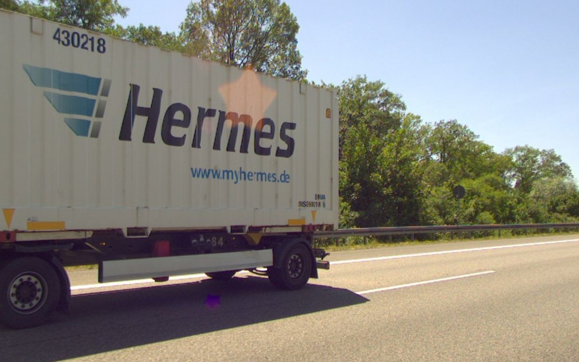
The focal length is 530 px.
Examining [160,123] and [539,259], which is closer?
[160,123]

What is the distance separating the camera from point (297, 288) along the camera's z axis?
9905 mm

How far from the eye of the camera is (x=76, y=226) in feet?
21.9

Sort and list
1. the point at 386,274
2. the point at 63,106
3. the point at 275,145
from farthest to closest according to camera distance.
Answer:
the point at 386,274, the point at 275,145, the point at 63,106

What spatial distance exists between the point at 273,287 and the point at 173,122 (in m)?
3.77

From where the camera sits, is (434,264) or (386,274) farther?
(434,264)

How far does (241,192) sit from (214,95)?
1616 mm

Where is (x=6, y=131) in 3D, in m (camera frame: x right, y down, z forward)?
(-3.41, -0.59, 6.05)

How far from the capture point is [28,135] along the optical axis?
625 cm

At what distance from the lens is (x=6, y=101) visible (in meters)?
6.07

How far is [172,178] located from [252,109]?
206cm

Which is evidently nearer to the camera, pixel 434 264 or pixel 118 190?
pixel 118 190

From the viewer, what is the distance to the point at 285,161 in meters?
9.85

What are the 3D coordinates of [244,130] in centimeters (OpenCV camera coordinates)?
(-78, -82, 908)

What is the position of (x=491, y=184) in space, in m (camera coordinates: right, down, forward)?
(15.33, 0.34, 44.08)

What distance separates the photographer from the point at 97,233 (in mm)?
6978

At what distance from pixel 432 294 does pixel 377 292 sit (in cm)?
92

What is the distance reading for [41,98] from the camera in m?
6.39

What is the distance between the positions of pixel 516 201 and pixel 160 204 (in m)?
41.6

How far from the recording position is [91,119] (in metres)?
6.92

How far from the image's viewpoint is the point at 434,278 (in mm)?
11851

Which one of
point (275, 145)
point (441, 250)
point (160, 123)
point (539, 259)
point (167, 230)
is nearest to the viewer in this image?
point (160, 123)

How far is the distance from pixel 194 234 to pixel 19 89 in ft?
12.1
